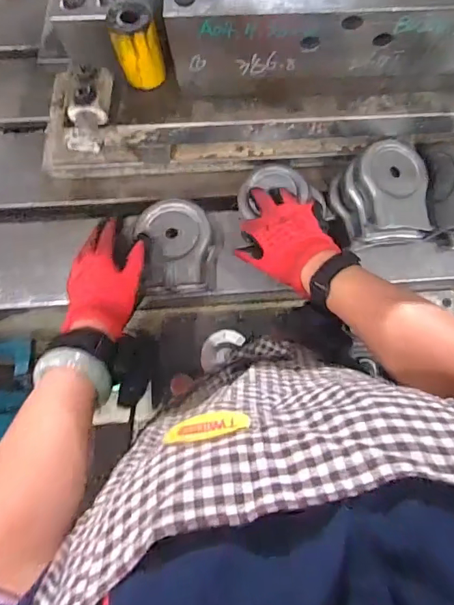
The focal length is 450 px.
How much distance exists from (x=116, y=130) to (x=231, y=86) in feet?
0.49

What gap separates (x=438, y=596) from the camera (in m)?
0.20

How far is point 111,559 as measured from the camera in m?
0.23

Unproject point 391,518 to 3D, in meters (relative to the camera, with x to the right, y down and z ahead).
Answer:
(0.071, 0.085, 0.217)

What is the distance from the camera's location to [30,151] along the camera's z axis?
0.66 metres

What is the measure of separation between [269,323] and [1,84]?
564 mm

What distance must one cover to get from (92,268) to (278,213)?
0.22 meters

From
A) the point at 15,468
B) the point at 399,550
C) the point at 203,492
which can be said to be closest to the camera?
the point at 399,550

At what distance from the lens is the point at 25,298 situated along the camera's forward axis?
0.61 metres

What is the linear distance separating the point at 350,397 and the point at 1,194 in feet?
1.88

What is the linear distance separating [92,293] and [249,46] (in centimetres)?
31.5

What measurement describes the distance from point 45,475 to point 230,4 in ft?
1.42

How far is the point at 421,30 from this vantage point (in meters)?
0.40

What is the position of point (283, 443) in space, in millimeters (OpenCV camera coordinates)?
(31, 65, 258)

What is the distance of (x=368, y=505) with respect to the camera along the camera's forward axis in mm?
220

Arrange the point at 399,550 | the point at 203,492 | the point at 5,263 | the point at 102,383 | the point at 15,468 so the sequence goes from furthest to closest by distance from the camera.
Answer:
the point at 5,263
the point at 102,383
the point at 15,468
the point at 203,492
the point at 399,550

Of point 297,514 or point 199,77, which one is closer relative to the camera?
point 297,514

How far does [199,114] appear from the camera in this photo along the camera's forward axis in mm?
512

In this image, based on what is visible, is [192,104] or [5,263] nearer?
[192,104]

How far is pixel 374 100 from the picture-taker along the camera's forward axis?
50.1 cm

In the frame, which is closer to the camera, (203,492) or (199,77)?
(203,492)

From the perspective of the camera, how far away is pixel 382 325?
0.41 metres

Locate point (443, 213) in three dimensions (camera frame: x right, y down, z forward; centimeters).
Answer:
(28.2, -11.9, 55.3)
